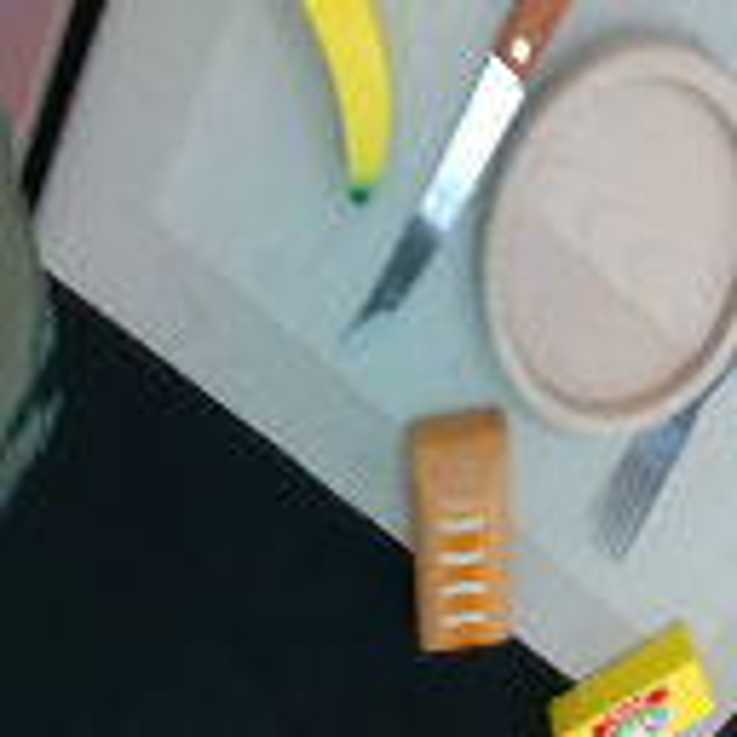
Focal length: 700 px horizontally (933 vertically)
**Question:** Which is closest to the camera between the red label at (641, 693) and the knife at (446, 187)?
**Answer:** the knife

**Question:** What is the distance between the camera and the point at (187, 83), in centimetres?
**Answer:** approximately 28.8 cm

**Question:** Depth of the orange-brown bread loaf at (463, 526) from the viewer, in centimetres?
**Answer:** approximately 34.8 cm

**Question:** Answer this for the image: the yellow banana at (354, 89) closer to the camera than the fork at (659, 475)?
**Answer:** yes

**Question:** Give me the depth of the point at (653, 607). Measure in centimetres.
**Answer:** approximately 38.7 cm

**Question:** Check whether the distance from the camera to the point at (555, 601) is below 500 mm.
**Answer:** yes

